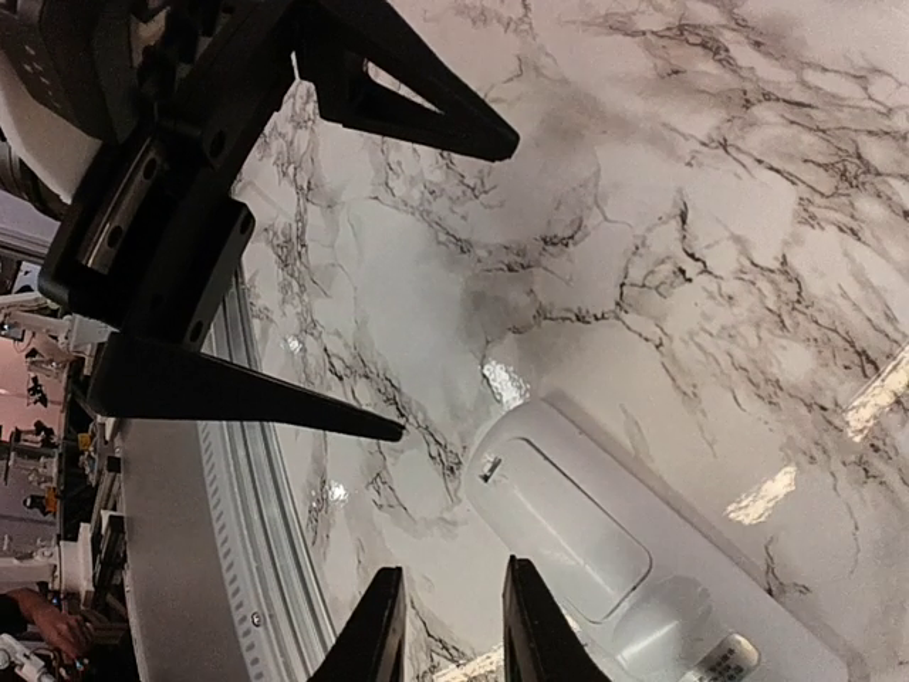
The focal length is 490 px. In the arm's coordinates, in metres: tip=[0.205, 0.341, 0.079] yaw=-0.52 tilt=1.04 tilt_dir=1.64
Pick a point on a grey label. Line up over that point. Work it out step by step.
Grey label: pixel (733, 659)
Where the gripper would land: (566, 557)
Gap right in the image ~ 0.049 m
Gap up in the image ~ -0.029 m
Image right, in the arm's axes = (cos(yaw), sin(yaw)) = (cos(-0.52), sin(-0.52)) = (0.868, -0.497)
Image up, in the arm's axes = (-sin(yaw), cos(yaw)) = (0.497, 0.868)
Move = gap right * image right + gap up * image up = 0.049 * (0.868, -0.497) + (-0.029) * (0.497, 0.868) = (0.028, -0.050) m
New position = tip + move = (0.205, 0.341) + (0.028, -0.050) = (0.233, 0.291) m
Length of the move = sqrt(0.028**2 + (-0.050)**2) = 0.057 m
Lined up already (within 0.02 m)? 0.057 >= 0.02, so no
